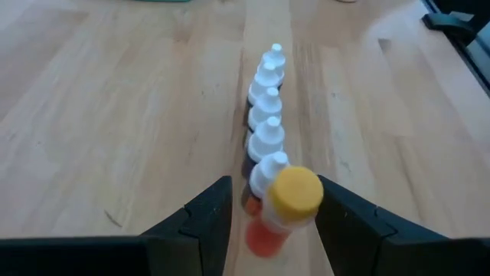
**Question:** Under 50 millimetres from my fingertips to the orange yellow-capped bottle located at <279, 211>? Return a boolean.
**Answer:** true

